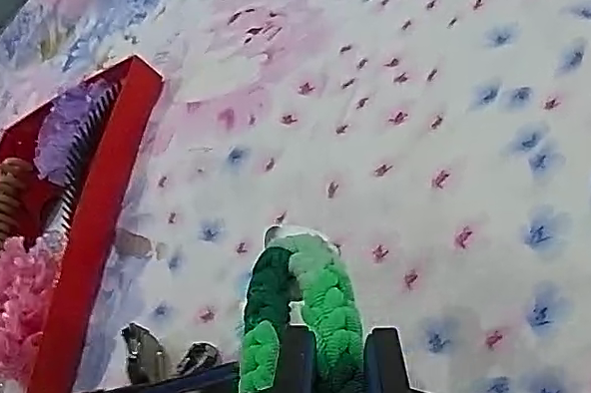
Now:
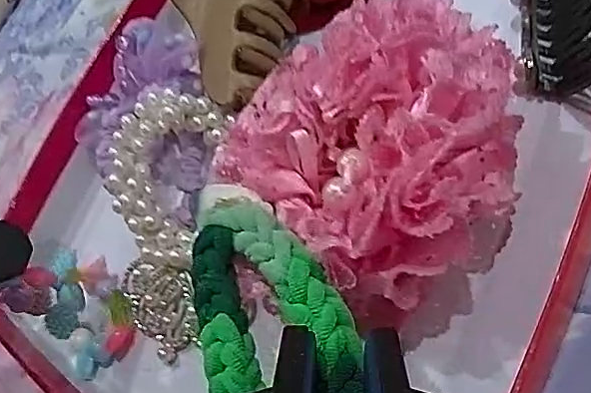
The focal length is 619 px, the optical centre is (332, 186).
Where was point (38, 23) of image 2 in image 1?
out of view
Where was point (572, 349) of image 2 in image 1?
[82, 362]
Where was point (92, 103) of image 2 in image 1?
out of view
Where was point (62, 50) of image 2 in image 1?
out of view
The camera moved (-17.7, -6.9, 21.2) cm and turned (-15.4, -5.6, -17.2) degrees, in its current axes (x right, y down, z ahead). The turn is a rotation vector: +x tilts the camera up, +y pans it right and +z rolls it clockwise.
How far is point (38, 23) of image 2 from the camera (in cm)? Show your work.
Same point in image 1: out of view, so can't triangulate
Depth: about 37.3 cm
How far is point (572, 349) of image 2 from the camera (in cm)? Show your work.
Same point in image 1: (82, 362)
Lens distortion: too large to triangulate
Depth: about 13.4 cm
